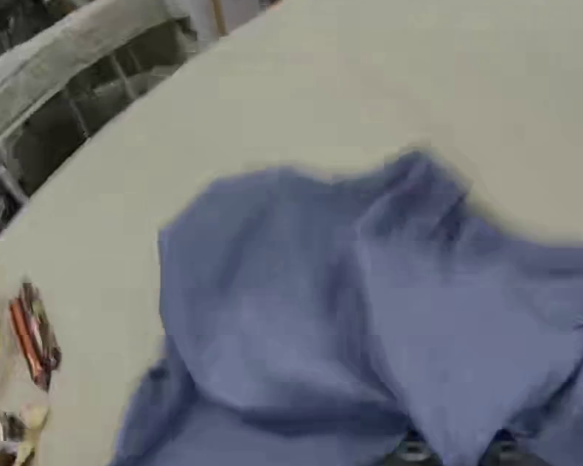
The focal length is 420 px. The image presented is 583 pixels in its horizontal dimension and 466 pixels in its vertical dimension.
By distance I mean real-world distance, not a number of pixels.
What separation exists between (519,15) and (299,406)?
23.27 inches

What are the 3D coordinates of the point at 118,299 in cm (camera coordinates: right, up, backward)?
(-14.5, -5.1, -33.3)

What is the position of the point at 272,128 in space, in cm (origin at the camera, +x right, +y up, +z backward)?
(-2.4, 10.7, -43.6)

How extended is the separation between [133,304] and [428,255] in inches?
9.13

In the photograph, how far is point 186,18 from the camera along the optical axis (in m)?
1.628

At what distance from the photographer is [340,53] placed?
1.744ft

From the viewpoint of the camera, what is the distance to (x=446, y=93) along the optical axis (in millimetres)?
378

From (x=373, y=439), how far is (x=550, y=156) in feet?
0.808

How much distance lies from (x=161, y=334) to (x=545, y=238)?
0.266 m

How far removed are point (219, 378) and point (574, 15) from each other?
632mm

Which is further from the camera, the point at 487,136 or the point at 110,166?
the point at 110,166

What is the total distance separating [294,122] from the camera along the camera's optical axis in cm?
43.0

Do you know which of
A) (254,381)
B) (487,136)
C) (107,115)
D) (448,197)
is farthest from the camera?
(107,115)

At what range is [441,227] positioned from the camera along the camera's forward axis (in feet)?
0.730

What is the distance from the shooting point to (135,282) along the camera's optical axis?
34.1 cm

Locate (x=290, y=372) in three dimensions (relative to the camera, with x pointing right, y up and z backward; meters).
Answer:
(-0.003, -0.061, -0.182)

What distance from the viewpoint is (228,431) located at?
187mm

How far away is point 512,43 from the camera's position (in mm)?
424

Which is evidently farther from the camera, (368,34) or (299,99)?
(368,34)

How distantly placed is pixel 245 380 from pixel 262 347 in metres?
0.018

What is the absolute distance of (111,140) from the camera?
585 mm

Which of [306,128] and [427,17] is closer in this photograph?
[306,128]

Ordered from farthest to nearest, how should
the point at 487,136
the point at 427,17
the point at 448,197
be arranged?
the point at 427,17, the point at 487,136, the point at 448,197
